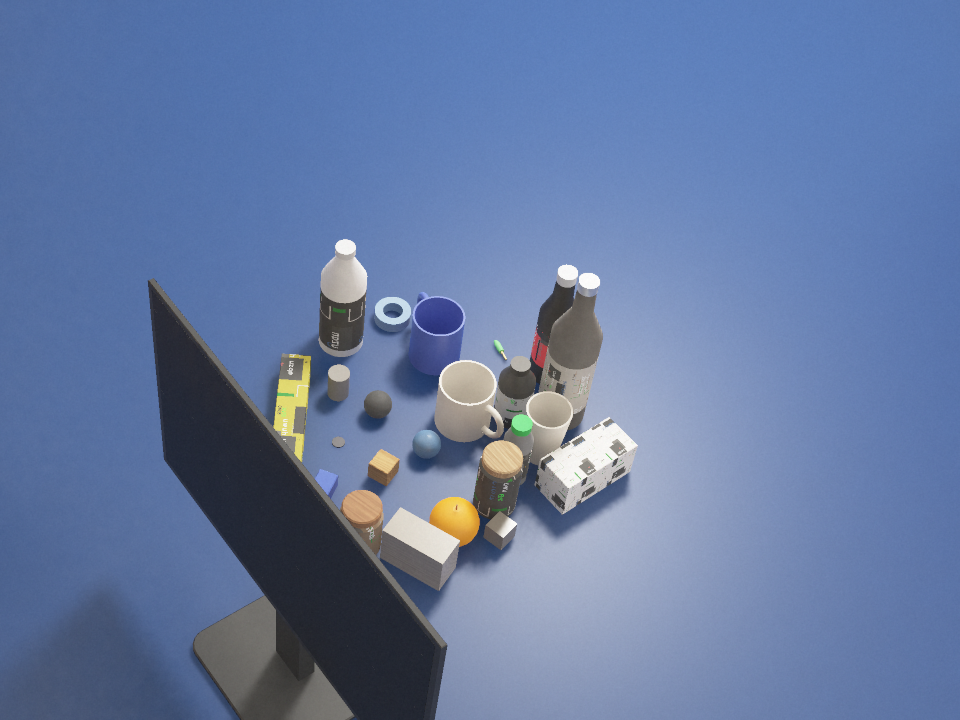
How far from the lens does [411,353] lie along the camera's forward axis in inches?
96.94

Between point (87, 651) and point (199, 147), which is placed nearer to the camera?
point (87, 651)

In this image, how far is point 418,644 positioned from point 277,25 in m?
1.638

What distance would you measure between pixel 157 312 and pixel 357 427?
567 mm

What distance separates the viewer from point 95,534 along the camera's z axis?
2.224 metres

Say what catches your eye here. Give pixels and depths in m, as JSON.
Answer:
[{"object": "monitor", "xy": [286, 559], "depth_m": 1.882}, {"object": "cylinder", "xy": [338, 382], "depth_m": 2.380}]

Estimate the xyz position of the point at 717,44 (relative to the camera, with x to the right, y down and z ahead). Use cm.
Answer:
(45.8, -60.8, 305.4)

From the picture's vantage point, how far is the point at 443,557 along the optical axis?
2.174m

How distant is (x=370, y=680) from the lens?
71.60 inches

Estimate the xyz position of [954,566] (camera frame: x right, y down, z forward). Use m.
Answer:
(0.700, 0.305, 2.337)

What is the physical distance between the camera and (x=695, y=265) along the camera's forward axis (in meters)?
2.674

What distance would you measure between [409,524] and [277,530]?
0.369m

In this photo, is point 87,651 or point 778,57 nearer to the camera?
point 87,651

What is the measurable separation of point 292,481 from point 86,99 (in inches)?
50.69

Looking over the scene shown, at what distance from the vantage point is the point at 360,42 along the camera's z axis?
2.951 metres

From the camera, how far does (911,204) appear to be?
282.3 centimetres

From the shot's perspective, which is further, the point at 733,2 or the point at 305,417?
the point at 733,2

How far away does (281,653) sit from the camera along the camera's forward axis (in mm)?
2110
